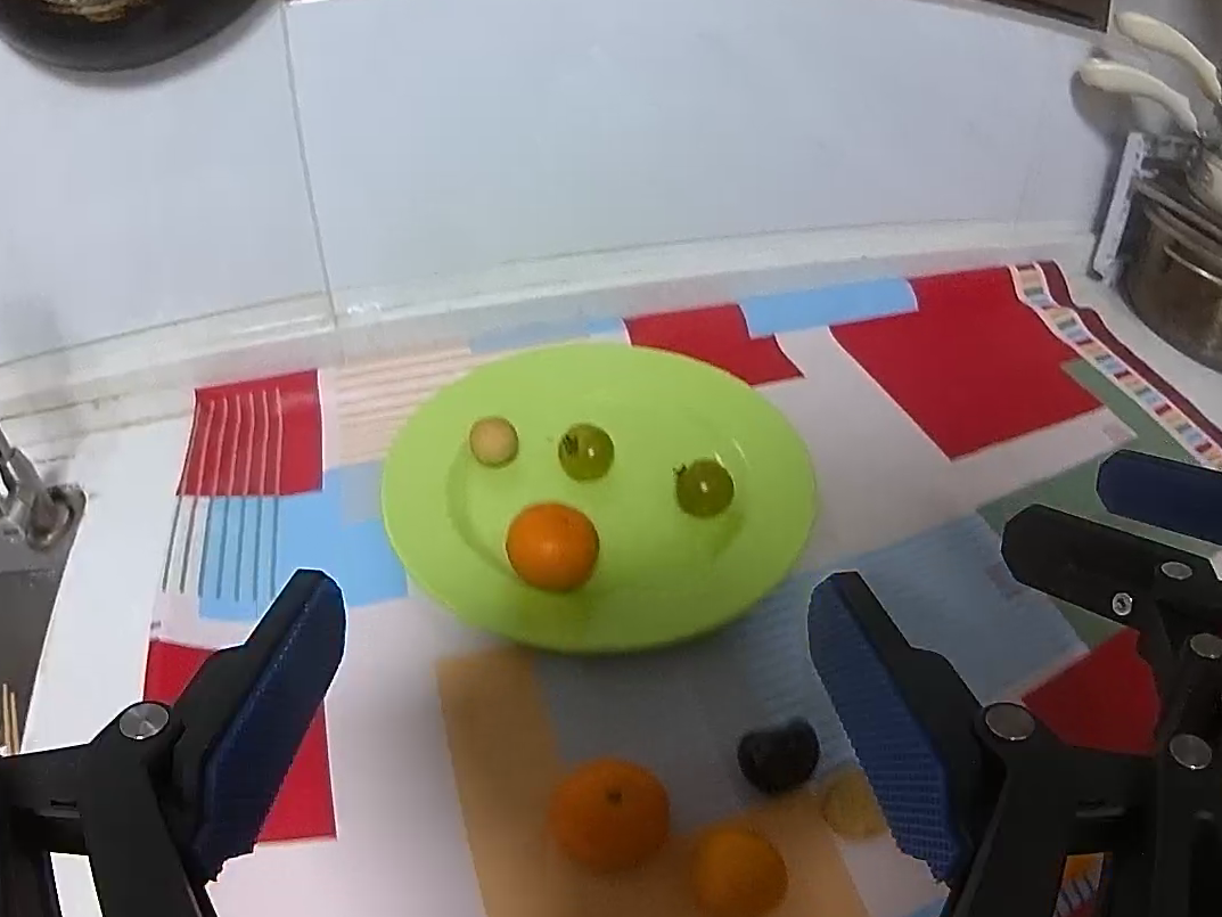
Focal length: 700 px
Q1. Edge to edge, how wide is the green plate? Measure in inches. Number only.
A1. 8

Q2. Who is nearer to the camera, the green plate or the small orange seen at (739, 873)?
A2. small orange

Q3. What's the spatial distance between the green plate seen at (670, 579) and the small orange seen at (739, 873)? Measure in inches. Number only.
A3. 6

